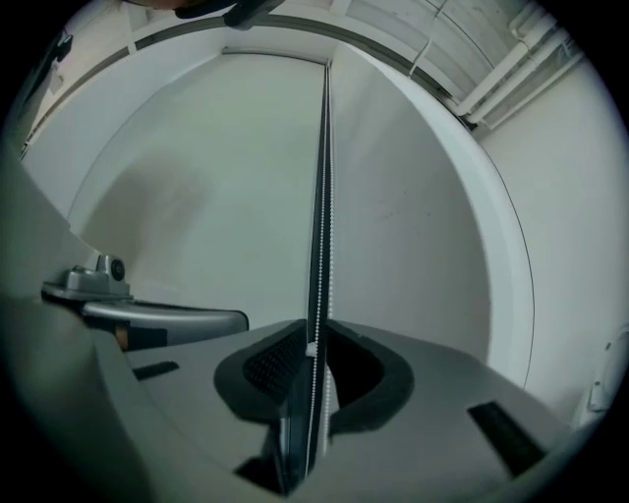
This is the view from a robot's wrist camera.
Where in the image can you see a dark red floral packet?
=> dark red floral packet not visible
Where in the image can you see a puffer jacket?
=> puffer jacket not found
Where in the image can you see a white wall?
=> (423, 217)
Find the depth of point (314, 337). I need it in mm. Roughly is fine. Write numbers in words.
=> two hundred twenty millimetres
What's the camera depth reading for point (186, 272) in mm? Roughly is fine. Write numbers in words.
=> one hundred eighty-seven millimetres
